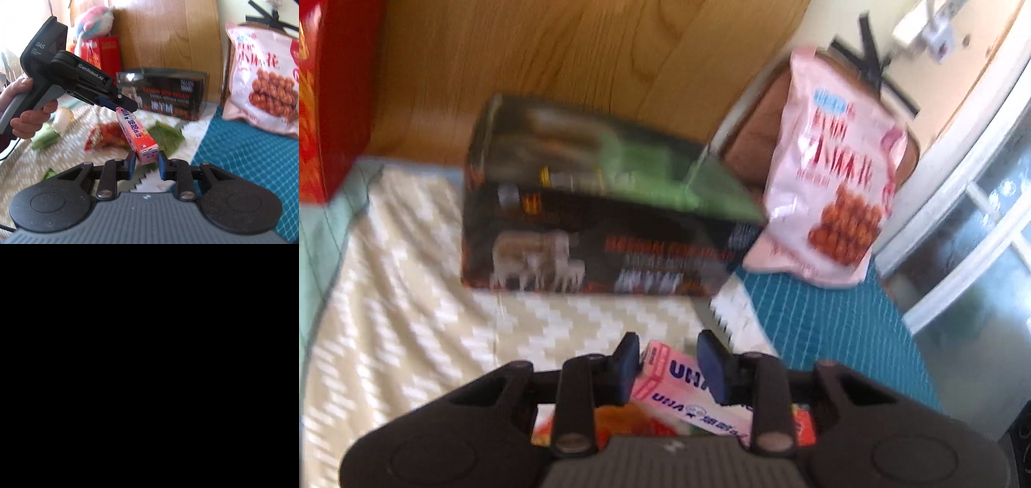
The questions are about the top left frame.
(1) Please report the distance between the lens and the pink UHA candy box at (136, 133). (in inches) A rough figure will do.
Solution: Estimated at 6 in.
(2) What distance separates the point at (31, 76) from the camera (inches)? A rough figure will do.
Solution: Estimated at 5 in.
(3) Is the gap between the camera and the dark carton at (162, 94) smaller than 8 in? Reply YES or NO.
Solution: NO
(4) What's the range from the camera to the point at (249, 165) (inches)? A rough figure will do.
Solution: 6 in, roughly.
